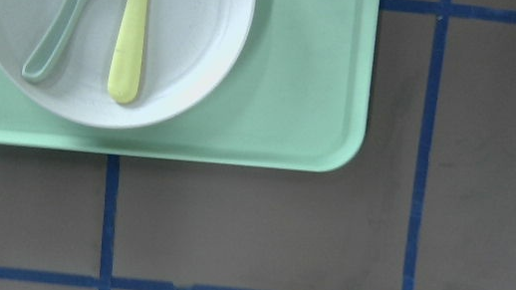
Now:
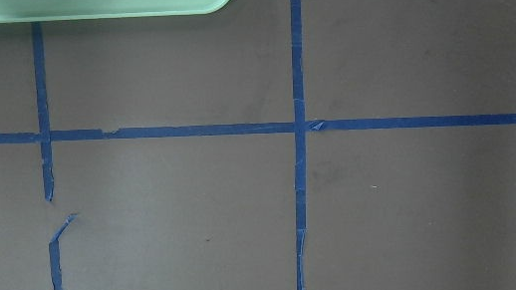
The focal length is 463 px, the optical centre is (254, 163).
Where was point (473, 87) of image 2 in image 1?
out of view
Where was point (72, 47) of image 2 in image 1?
[153, 185]
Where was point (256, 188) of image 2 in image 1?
out of view
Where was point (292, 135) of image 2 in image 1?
out of view
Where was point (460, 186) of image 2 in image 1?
out of view
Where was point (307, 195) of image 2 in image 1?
out of view
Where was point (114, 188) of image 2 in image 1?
out of view
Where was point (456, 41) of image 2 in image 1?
out of view
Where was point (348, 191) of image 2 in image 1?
out of view
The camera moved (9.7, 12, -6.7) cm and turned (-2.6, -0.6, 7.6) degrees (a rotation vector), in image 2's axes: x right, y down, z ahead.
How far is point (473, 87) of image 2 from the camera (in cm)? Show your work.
Same point in image 1: out of view, so can't triangulate
Estimated depth ≈ 45.0 cm
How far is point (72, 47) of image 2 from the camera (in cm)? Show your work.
Same point in image 1: (153, 185)
Lens distortion: small
Corrected for the turn = (153, 185) rotated by (2.6, 0.6, -7.6) degrees = (161, 177)
Parallax in y = 177 - 47 = 130 px
Pixels from centre = 177 - 163 = 14 px
Depth = (focal length × move down - pixels from centre × move ahead) / parallax = (463 × 12 - 14 × (-6.7)) / 130 = (5556 - (-93.8)) / 130 = 5649.8 / 130 = 43.5 cm
